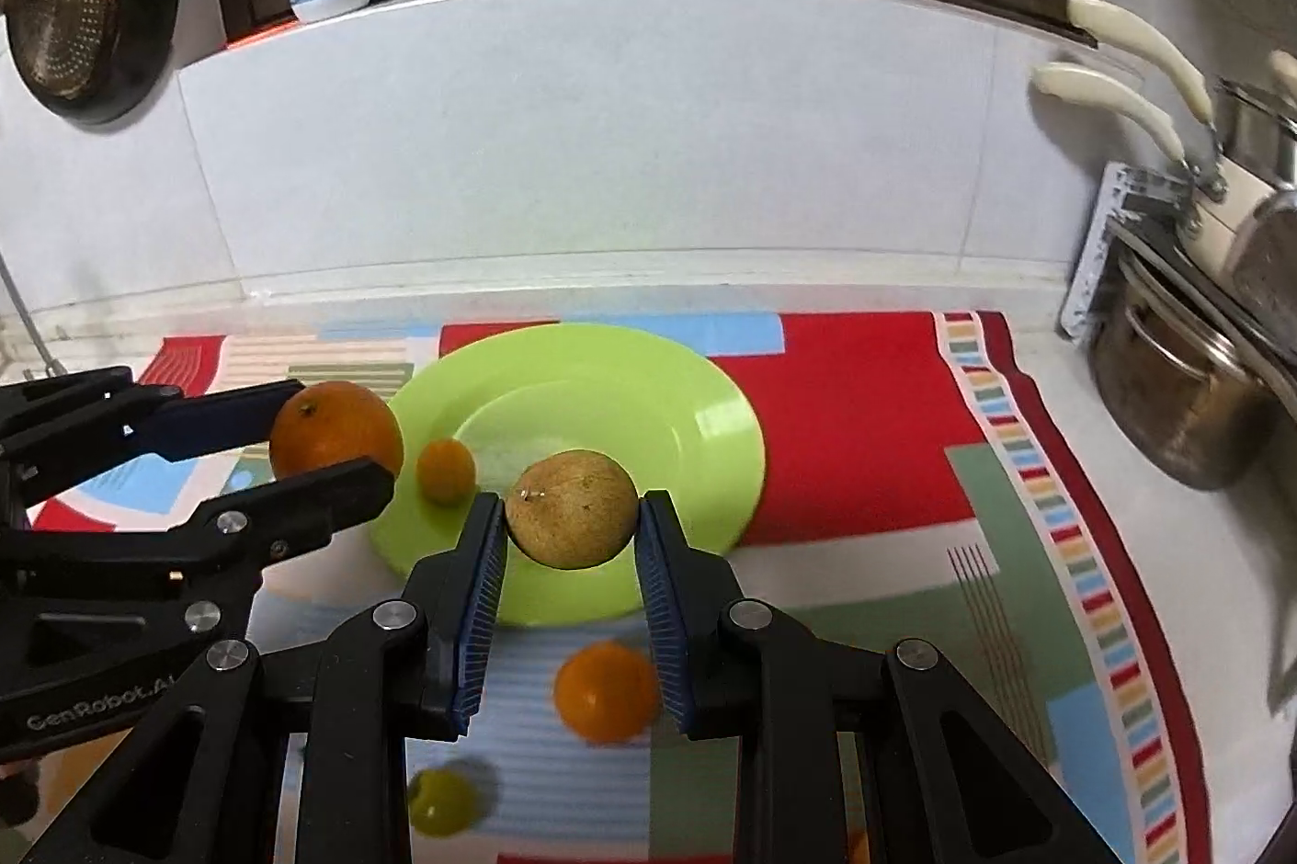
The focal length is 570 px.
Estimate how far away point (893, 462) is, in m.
0.282
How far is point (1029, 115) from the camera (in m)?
0.280
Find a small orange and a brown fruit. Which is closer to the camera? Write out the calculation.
Small orange: at (444, 471), depth ≈ 27.5 cm
Brown fruit: at (574, 508), depth ≈ 10.4 cm
Compare the depths: 10.4 < 27.5
Answer: brown fruit
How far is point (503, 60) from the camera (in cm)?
30.7
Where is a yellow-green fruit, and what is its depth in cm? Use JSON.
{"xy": [442, 800], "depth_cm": 14.8}
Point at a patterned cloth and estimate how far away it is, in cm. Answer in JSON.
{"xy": [882, 403], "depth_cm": 31.7}
